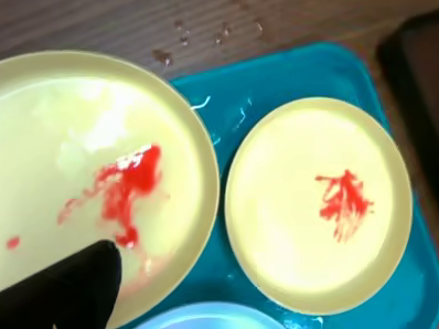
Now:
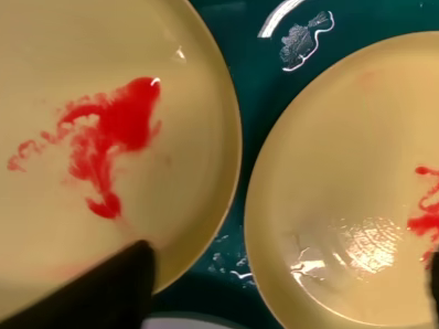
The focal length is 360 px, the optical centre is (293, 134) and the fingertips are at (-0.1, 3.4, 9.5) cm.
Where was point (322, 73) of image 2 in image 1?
[252, 129]
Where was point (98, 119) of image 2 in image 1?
[121, 176]
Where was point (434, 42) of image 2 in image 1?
[306, 104]
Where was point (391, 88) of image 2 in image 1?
[290, 133]
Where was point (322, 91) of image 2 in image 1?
[254, 139]
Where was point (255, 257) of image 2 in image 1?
[239, 255]
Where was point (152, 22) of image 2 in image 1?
[153, 110]
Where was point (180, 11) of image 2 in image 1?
[170, 102]
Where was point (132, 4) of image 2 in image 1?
[140, 102]
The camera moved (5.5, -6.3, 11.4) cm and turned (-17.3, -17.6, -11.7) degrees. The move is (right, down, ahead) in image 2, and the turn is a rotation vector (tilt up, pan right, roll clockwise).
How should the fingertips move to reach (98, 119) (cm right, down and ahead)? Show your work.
In image 1: (121, 176)
Lens distortion: small
Corrected for the turn = (121, 176) rotated by (17.3, 17.6, 11.7) degrees = (247, 45)
Shift in x = 247 − 98 = 149 px
Pixels from centre = 247 − 293 = -46 px
Depth = (focal length × move right − pixels from centre × move ahead) ÷ shift = (360 × 5.5 − (-46) × 11.4) ÷ 149 = (1980 − (-524.4)) ÷ 149 = 2504.4 ÷ 149 = 16.8 cm
Right of the camera = (x − centre x) × depth ÷ focal length = (98 − 293) × 16.8 ÷ 360 = -9.1 cm
Down from the camera = (y − centre y) × depth ÷ focal length = (119 − 134) × 16.8 ÷ 360 = -0.7 cm
Offset = (right, down, depth) − fingertips = (-9.1, -0.7, 16.8) − (-0.1, 3.4, 9.5) = (-9.0, -4.1, 7.3) cm
Between the fingers? no
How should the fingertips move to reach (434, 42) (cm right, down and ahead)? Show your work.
In image 1: (306, 104)
Lens distortion: small
Corrected for the turn = (306, 104) rotated by (17.3, 17.6, 11.7) degrees = (447, -2)
Shift in y = -2 − 42 = -44 px
Pixels from centre = -2 − 134 = -136 px
Depth = (focal length × move down − pixels from centre × move ahead) ÷ shift = (360 × (-6.3) − (-136) × 11.4) ÷ (-44) = (-2268 − (-1550.4)) ÷ (-44) = -717.6 ÷ (-44) = 16.3 cm
Right of the camera = (x − centre x) × depth ÷ focal length = (434 − 293) × 16.3 ÷ 360 = 6.4 cm
Down from the camera = (y − centre y) × depth ÷ focal length = (42 − 134) × 16.3 ÷ 360 = -4.2 cm
Offset = (right, down, depth) − fingertips = (6.4, -4.2, 16.3) − (-0.1, 3.4, 9.5) = (6.5, -7.6, 6.8) cm
Between the fingers? no
